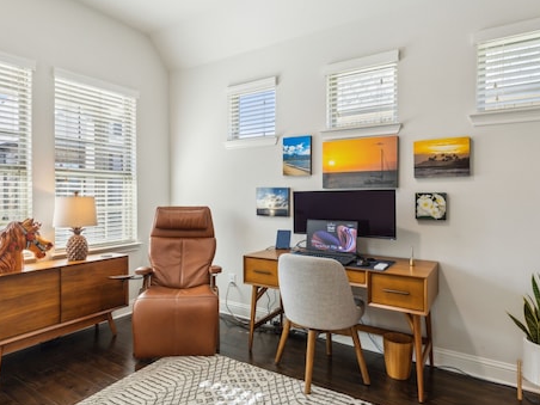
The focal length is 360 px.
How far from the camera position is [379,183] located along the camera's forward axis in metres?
3.04

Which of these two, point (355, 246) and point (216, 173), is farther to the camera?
point (216, 173)

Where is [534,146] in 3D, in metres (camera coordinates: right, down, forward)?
(1.76, -0.38, 2.56)

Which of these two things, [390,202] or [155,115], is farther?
[155,115]

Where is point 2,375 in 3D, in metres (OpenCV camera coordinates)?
(-1.90, 1.23, 2.43)

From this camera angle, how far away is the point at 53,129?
3084 mm

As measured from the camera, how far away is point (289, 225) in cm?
349

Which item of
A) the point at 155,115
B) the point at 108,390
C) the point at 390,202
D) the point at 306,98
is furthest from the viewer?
the point at 155,115

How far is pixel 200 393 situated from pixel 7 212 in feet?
7.00

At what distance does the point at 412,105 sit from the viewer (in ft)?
9.60

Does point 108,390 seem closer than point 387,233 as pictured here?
Yes

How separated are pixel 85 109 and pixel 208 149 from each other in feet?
4.38

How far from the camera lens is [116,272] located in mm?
3205

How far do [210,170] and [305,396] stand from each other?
244 centimetres

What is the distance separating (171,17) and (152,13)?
19 centimetres

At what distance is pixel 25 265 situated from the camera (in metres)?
2.72

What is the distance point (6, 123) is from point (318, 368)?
3.16 meters

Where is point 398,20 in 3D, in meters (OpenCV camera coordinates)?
(1.02, -1.47, 2.93)

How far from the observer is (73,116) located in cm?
327

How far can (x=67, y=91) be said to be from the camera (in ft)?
10.5

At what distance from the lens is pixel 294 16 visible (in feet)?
10.6

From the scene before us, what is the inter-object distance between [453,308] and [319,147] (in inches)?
64.8

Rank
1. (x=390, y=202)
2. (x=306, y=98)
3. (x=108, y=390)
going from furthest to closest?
(x=306, y=98) → (x=390, y=202) → (x=108, y=390)
